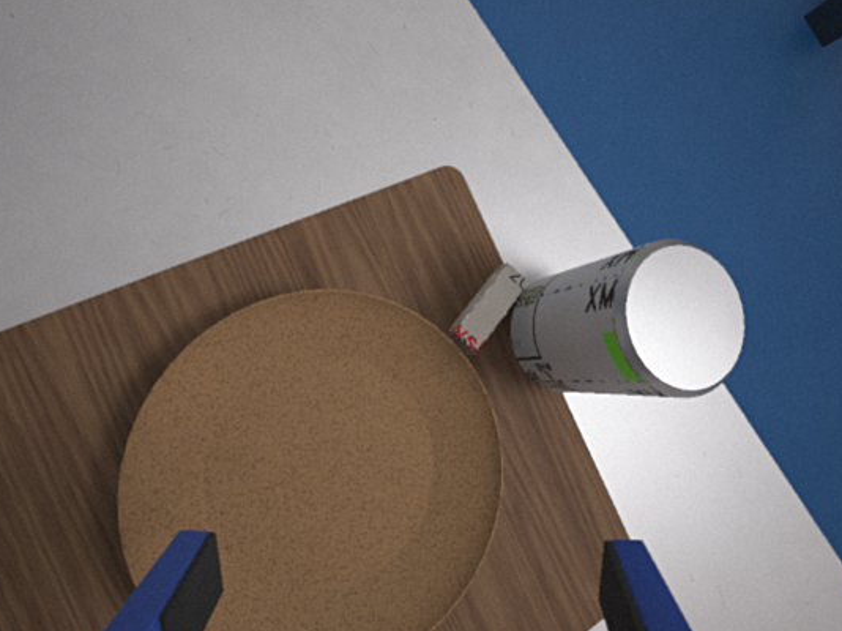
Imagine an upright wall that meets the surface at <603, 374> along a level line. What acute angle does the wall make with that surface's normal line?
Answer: approximately 90 deg
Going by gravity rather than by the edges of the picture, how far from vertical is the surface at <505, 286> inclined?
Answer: approximately 89 deg
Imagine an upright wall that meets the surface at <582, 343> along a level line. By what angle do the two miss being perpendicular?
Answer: approximately 90 deg
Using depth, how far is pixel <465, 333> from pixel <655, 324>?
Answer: approximately 11 cm
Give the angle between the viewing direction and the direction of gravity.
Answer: approximately 18 deg
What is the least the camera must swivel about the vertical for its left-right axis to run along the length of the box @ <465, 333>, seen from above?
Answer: approximately 51 deg
